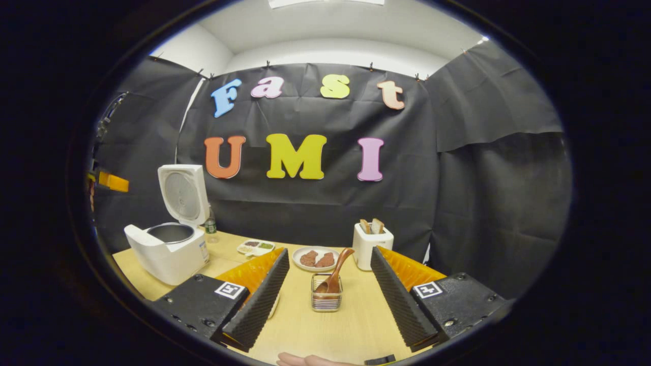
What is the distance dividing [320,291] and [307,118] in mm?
978

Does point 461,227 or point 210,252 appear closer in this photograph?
point 210,252

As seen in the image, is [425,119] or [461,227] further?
[425,119]

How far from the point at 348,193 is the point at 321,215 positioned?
227 millimetres

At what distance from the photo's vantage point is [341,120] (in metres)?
0.95

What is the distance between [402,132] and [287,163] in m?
0.79

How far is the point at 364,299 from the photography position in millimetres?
362

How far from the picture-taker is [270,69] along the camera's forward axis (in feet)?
2.88

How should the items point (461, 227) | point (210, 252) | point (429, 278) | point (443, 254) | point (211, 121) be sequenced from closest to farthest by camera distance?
point (429, 278), point (210, 252), point (461, 227), point (443, 254), point (211, 121)

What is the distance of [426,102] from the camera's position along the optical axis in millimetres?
935

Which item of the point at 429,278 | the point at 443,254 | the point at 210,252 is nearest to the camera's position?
the point at 429,278

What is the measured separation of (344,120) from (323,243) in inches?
35.87

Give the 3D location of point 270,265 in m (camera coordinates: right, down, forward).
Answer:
(-0.045, 0.071, 0.111)

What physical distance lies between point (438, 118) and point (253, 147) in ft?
4.18

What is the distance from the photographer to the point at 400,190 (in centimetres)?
101.2

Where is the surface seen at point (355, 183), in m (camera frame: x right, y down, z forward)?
(0.174, -0.022, 1.016)

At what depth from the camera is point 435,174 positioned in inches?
37.25

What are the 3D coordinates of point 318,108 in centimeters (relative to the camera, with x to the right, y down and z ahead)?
(-5.6, -56.0, 92.6)

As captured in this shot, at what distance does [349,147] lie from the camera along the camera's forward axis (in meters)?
0.99

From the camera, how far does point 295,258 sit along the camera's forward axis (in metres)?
0.60

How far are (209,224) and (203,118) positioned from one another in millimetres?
883

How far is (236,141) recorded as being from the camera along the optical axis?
2.945 ft
